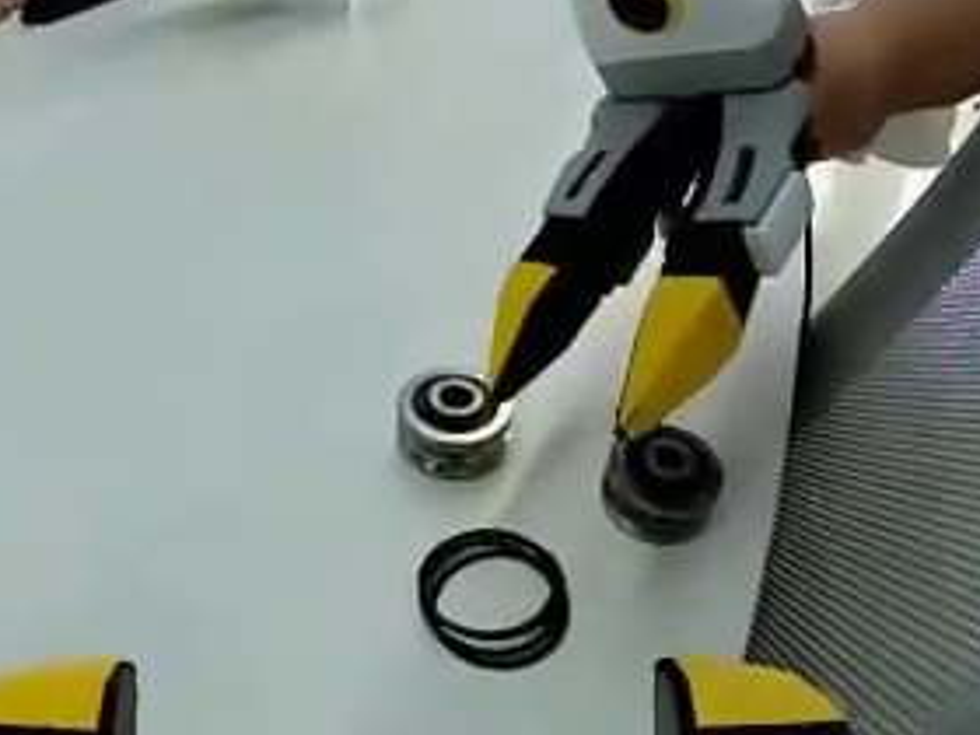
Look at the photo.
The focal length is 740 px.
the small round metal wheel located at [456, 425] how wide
40 mm

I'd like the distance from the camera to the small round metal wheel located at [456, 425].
260 mm

